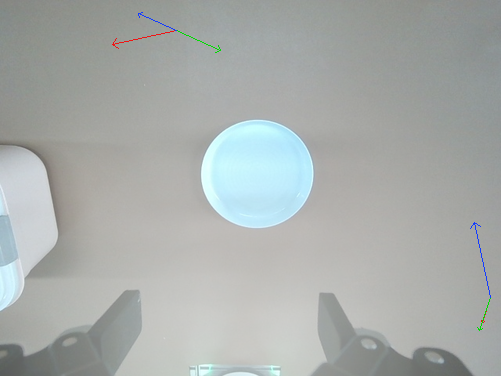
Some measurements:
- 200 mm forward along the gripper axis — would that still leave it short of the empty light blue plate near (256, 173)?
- yep
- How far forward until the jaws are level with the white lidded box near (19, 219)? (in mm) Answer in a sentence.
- The approach-axis offset between the TCP and the white lidded box near (19, 219) is 249 mm.
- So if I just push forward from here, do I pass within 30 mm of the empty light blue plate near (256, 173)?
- nope
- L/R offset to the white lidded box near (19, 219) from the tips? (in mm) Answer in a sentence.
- The off-center distance of the white lidded box near (19, 219) from the gripper centerline is 305 mm left.
